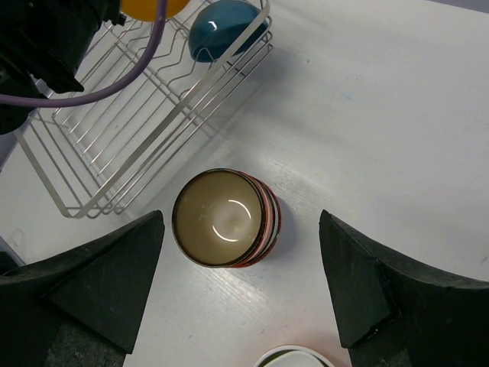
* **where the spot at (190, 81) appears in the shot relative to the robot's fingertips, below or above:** above
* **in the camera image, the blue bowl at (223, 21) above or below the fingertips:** above
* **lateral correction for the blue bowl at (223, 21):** 3 centimeters to the left
